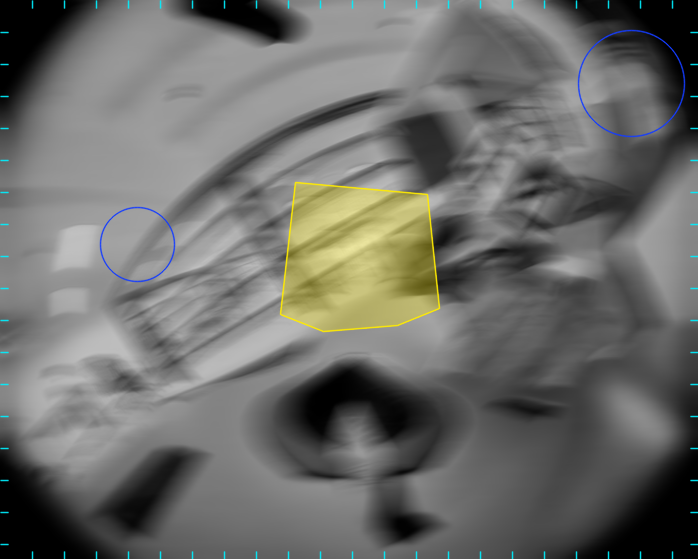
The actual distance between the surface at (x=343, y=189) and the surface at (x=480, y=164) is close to 29 inches.
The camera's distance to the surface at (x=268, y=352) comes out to 31 inches.
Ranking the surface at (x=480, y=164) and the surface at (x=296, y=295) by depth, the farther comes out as the surface at (x=296, y=295).
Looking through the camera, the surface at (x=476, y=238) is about 6 inches away.
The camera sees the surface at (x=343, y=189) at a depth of 30 inches.
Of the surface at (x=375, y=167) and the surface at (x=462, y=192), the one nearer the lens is the surface at (x=462, y=192).
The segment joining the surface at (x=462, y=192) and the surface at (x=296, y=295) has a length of 32 inches.
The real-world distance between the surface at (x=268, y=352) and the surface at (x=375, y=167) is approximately 43 inches.
